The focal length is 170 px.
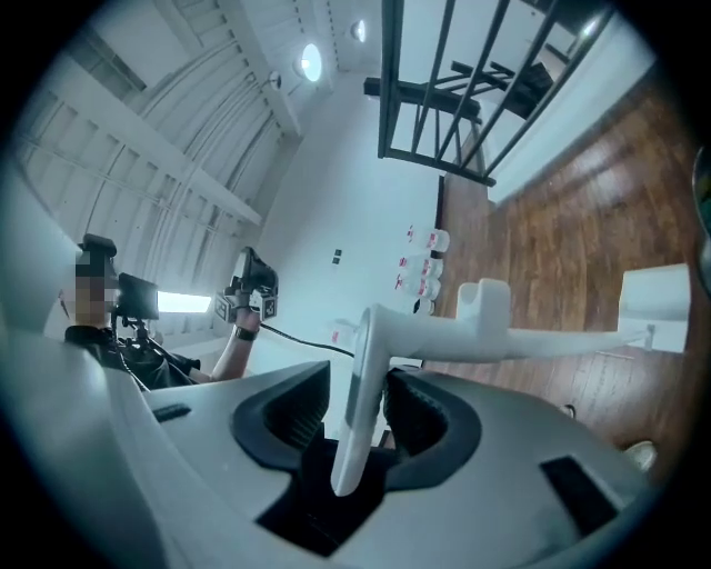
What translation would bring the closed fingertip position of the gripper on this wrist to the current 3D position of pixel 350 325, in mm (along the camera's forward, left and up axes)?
(2131, 69, -532)

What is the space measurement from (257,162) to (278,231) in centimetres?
123.8

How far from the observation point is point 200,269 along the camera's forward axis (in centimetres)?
173.4

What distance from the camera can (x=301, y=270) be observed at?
2.303 metres

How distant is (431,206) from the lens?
2257mm

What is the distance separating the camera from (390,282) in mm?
2249

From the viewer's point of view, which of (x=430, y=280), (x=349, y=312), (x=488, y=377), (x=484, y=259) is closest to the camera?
(x=488, y=377)

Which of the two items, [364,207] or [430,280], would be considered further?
[364,207]

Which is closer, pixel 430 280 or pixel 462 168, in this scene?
pixel 462 168

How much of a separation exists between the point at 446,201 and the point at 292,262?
2397mm

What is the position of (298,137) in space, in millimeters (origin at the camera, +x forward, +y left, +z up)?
(2403, 1060, 2662)

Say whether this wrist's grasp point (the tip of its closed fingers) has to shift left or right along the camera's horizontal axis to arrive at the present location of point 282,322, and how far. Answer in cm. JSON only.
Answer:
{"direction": "left", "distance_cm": 105.1}

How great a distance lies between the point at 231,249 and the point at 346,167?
2.206 meters

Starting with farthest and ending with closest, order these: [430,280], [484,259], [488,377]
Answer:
[430,280] → [484,259] → [488,377]

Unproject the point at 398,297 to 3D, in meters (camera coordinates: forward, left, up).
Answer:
(2.231, -0.575, -0.205)

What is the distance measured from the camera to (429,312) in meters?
1.922

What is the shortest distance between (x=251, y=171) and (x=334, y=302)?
7.931ft

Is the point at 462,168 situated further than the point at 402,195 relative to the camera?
No

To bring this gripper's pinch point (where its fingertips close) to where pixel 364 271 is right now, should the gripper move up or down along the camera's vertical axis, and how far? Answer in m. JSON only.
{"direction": "up", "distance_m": 0.197}

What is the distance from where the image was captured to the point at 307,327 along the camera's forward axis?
225.5cm

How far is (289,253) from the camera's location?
2.317 metres

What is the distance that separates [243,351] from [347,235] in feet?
6.993

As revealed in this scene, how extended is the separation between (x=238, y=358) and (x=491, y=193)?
163.9 centimetres

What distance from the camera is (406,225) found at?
2.269 meters

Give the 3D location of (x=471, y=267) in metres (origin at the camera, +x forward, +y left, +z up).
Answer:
(1.268, -0.992, 0.129)

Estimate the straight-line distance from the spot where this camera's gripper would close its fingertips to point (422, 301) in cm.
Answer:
200.6

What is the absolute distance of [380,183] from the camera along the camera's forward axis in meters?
2.304
